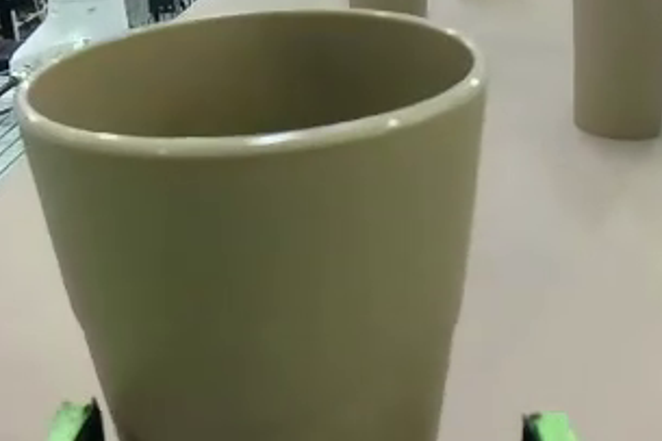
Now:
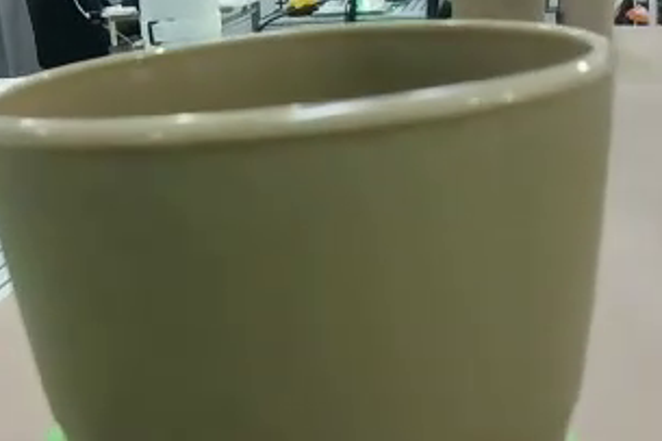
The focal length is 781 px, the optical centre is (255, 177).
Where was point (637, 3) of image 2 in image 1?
out of view
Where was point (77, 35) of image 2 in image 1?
out of view
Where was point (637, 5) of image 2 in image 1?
out of view
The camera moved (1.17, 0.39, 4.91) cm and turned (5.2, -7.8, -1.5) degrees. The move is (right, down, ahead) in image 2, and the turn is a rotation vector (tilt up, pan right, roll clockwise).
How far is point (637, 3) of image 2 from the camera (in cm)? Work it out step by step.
Match in image 1: out of view, so can't triangulate
Depth ≈ 480.4 cm
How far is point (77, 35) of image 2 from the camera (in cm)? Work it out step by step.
Match in image 1: out of view, so can't triangulate
Depth ≈ 312.6 cm
